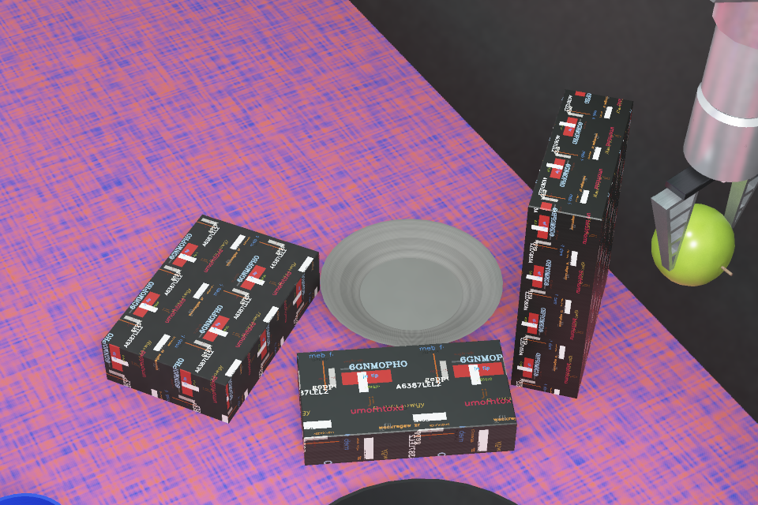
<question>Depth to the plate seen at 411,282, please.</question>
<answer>1.5 metres</answer>
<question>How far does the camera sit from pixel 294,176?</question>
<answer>1.6 metres</answer>
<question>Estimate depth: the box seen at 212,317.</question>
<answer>1.4 metres</answer>
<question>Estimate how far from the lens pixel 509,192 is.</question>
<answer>1.6 metres</answer>
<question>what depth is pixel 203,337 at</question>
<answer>1.4 metres</answer>
